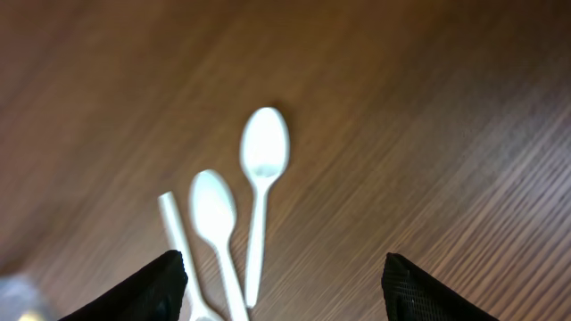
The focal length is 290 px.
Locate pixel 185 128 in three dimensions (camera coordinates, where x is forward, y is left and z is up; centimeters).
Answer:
(25.6, 8.7, 2.7)

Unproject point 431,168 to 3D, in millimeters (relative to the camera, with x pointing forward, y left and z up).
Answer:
(232, -119, -8)

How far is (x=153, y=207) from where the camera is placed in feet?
0.852

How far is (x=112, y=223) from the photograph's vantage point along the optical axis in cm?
26.4

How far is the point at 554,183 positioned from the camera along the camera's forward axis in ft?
0.726

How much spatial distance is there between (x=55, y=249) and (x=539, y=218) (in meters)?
0.419

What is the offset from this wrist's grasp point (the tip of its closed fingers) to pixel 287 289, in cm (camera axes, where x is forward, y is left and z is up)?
(15.0, -0.4, -7.6)

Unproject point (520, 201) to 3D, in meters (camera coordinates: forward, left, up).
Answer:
(0.224, -0.186, -0.033)

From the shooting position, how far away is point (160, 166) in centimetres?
25.9

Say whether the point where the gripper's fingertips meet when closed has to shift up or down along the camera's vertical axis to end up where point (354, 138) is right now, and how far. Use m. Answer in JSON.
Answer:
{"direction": "up", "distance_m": 0.052}

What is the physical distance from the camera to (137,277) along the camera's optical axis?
7.1cm

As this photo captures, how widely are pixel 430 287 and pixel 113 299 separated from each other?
7.2 cm

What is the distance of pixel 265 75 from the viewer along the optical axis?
0.248 meters

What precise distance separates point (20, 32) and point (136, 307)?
34.2cm

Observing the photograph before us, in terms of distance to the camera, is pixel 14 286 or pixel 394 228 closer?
pixel 394 228

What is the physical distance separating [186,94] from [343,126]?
0.141 metres

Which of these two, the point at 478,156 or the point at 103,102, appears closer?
the point at 478,156

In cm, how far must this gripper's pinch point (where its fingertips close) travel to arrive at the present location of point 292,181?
15.1

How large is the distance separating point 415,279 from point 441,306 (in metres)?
0.012

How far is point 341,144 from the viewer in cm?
24.0

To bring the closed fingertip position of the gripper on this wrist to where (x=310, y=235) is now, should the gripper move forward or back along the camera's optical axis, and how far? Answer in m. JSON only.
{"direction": "forward", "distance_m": 0.148}

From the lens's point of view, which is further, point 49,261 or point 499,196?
point 49,261

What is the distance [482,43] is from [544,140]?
0.090 m

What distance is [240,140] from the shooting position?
25.0 centimetres

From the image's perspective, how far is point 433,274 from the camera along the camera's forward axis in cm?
23.1
